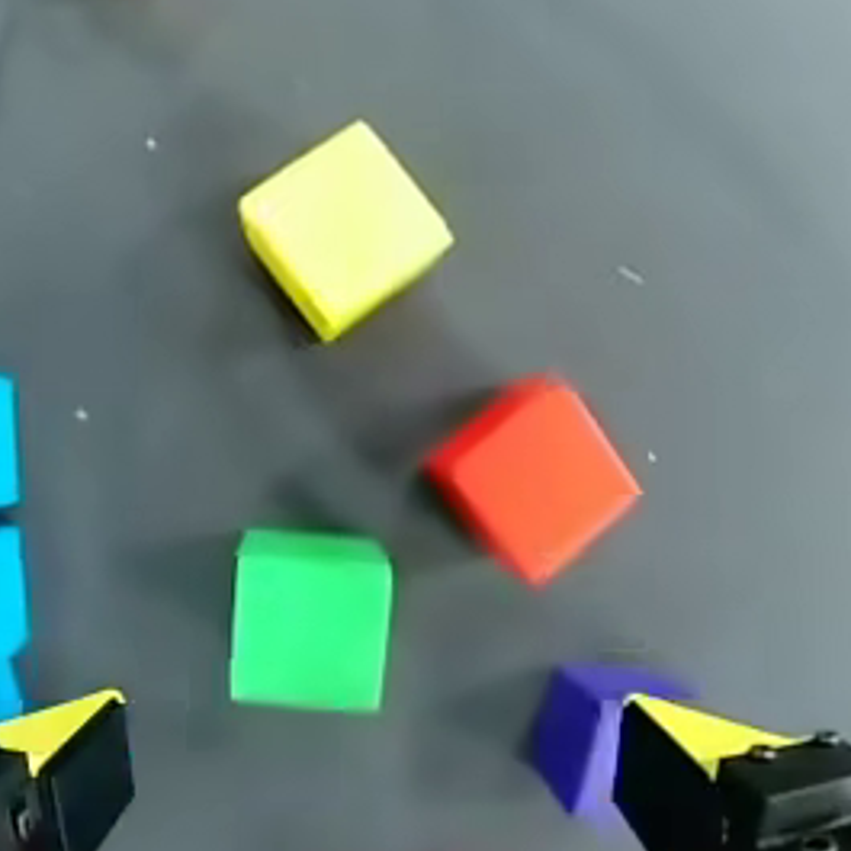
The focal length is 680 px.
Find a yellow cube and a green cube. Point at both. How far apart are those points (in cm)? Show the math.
Yellow cube: at (345, 226), depth ≈ 12.3 cm
Green cube: at (309, 589), depth ≈ 12.4 cm
Difference across the image ≈ 6.9 cm
Depth difference = 12.4 - 12.3 = 0.1 cm
Distance = sqrt(difference across the image^2 + depth difference^2) = sqrt(6.9^2 + 0.1^2) = 6.9 cm
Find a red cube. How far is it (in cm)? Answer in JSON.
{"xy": [537, 476], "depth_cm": 13.0}
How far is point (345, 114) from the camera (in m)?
0.152
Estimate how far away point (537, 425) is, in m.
0.129
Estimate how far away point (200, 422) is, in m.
0.152
